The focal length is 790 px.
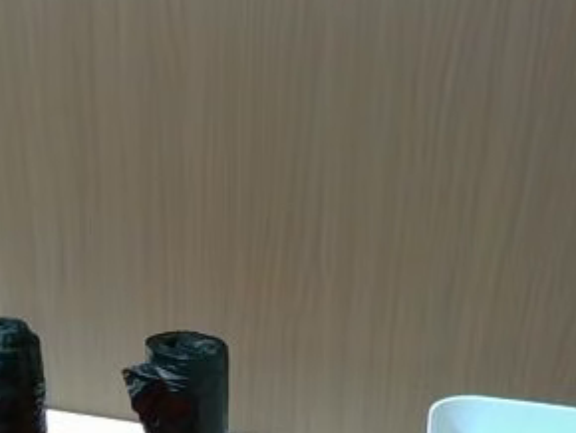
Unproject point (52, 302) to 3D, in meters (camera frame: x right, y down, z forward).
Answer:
(-0.199, 0.072, 0.641)

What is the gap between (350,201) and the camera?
1.917 ft

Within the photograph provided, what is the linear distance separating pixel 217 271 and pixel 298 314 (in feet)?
0.23

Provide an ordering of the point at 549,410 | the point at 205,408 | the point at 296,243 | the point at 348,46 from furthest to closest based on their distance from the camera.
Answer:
the point at 296,243 → the point at 348,46 → the point at 549,410 → the point at 205,408

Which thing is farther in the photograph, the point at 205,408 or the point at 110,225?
the point at 110,225

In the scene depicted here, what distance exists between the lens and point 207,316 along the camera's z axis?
0.62 meters

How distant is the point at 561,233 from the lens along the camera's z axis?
0.57 m

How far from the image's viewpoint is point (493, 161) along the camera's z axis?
1.851 feet

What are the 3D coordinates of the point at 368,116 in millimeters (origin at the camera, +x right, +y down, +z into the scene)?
(53, -67, 568)

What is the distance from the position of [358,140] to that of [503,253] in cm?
12.9

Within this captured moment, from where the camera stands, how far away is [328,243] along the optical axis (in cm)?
59.4

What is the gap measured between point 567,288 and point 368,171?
0.16 m

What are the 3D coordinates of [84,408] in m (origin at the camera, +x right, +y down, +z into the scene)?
(-0.179, 0.169, 0.663)

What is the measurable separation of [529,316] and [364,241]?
0.13 meters

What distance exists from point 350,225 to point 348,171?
0.04 meters

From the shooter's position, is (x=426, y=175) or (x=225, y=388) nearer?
(x=225, y=388)

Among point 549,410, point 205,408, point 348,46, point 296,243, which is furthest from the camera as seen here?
point 296,243

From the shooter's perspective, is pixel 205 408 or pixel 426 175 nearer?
pixel 205 408

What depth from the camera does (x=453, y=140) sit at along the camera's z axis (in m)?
0.56

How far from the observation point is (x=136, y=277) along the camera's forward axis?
2.047ft

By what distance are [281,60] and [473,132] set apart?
0.455 feet

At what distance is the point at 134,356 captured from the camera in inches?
25.31

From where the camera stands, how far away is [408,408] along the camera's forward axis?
61.8cm
